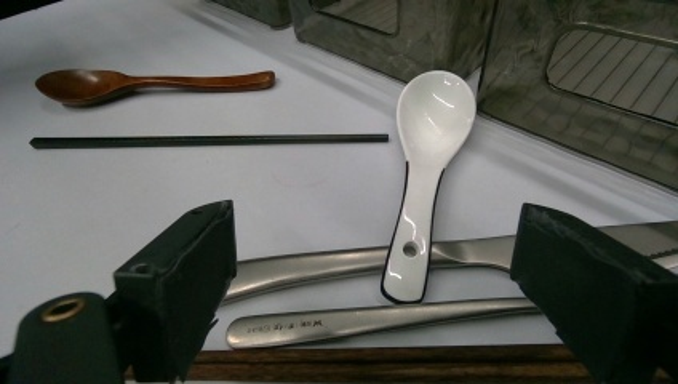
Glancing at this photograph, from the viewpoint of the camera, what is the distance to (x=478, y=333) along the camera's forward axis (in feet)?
0.413

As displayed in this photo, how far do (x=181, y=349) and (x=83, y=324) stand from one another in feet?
0.053

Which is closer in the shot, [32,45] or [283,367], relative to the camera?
[283,367]

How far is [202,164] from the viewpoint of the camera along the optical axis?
205 mm

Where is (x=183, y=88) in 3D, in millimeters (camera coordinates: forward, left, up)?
(258, 116, 77)

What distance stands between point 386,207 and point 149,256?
0.119 m

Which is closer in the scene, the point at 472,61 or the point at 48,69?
the point at 472,61

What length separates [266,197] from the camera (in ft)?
0.594

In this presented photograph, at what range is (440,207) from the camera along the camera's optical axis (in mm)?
165

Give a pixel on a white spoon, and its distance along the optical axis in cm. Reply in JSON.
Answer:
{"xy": [424, 160], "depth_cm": 17.0}

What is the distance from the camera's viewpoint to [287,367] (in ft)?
0.400

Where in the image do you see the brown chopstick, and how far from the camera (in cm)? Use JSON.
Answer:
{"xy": [400, 364], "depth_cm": 11.9}

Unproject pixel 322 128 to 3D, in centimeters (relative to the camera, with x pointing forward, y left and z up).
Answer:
(21.2, 1.0, 3.9)

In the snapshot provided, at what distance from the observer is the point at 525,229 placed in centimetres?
8.6

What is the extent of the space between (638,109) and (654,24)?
34 millimetres

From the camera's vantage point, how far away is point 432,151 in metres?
0.176

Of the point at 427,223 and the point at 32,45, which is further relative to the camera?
the point at 32,45

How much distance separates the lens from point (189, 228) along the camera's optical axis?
0.236ft

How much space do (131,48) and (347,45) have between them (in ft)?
0.717
